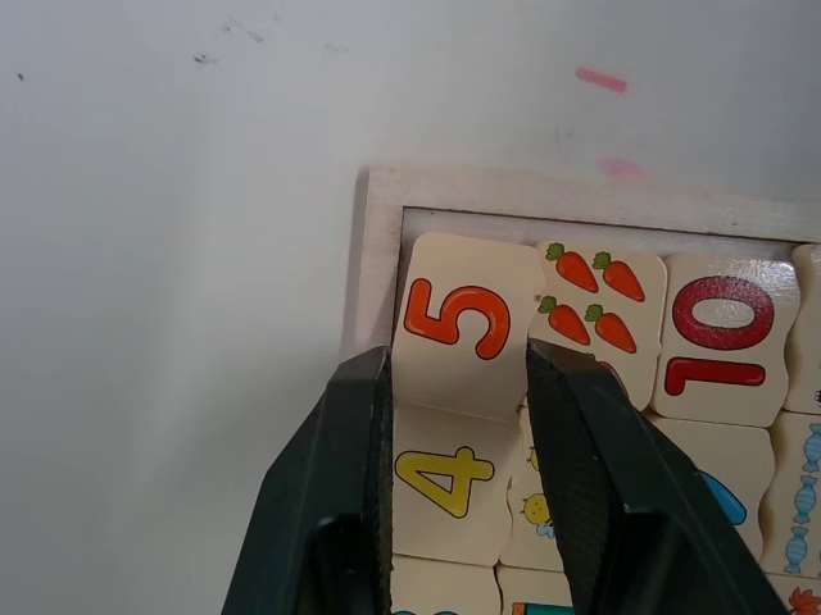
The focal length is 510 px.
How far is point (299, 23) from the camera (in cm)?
10.8
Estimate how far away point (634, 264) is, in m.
0.106
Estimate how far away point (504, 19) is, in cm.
10.7
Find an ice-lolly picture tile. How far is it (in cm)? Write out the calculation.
Pixel: (731, 310)
Opposite edges: (718, 421), (735, 259)
Apparent span = √((735 - 718)² + (421 - 259)²) = 163 px
Real span ≈ 3.5 cm
Distance = focal length × real span / apparent span = 510 × 3.5 / 163 = 11.0 cm
